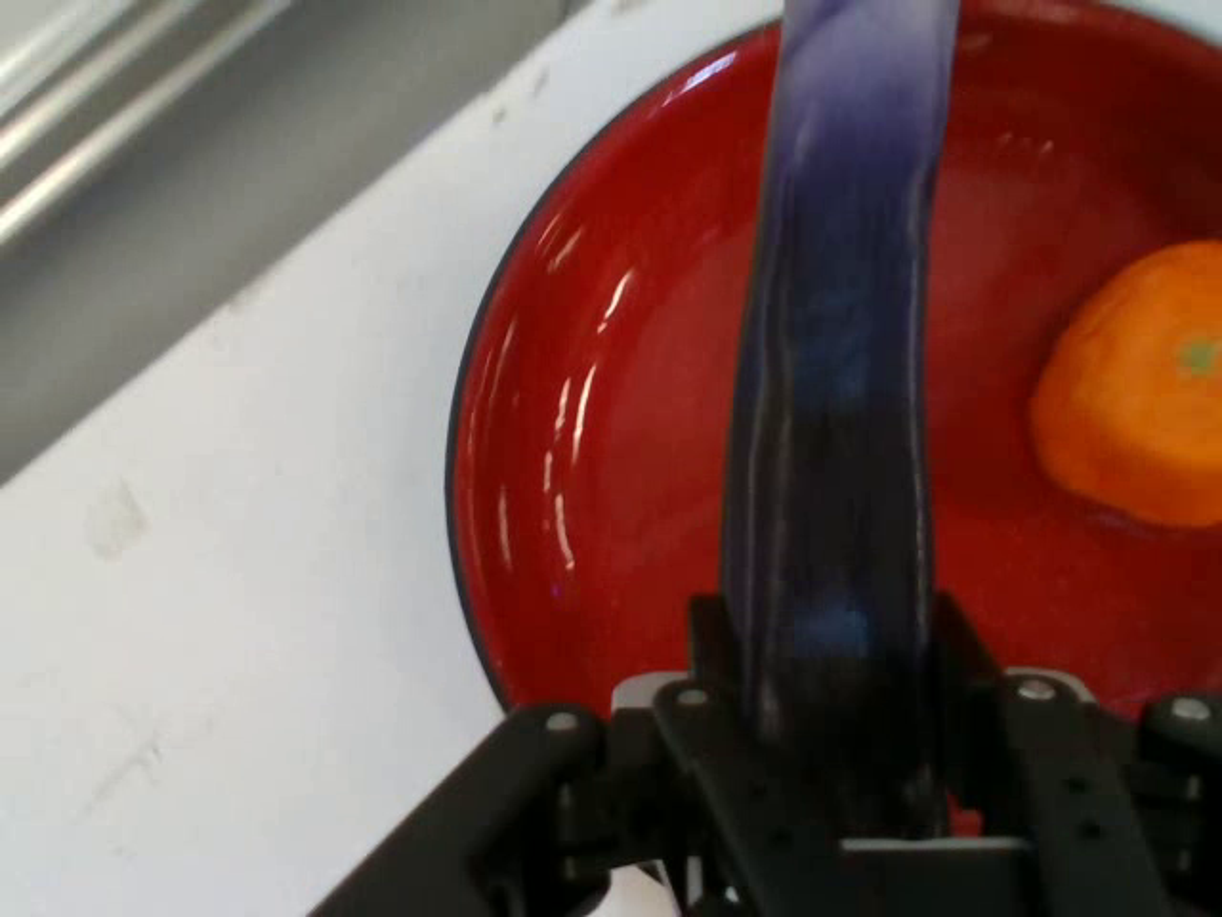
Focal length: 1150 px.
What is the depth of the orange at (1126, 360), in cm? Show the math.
True size ≈ 6.0 cm
Endpoints: (1126, 268), (1126, 512)
Size in pixels = 512 - 268 = 244 px
Depth = focal length × true size / size in pixels = 1150 × 6.0 / 244 = 28.3 cm
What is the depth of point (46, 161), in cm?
38.9
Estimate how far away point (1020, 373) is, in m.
0.319
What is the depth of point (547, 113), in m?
0.370
